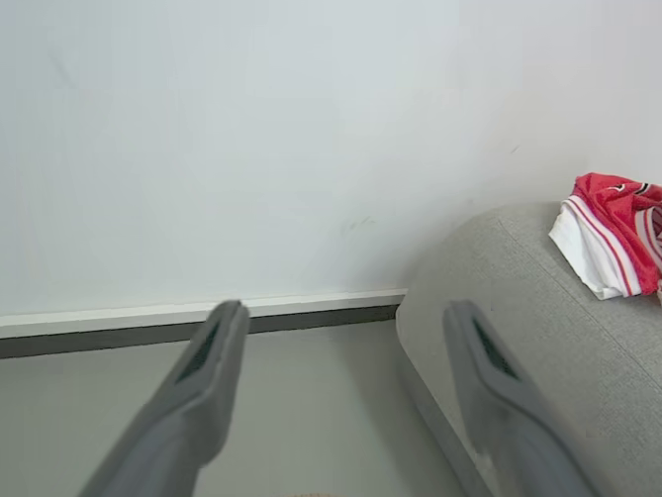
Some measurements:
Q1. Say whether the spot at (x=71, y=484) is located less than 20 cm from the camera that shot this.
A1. no

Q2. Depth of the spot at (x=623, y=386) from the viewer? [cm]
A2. 42.8 cm

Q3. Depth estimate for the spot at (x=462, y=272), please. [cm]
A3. 58.8 cm

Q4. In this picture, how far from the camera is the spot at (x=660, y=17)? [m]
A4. 0.670 m

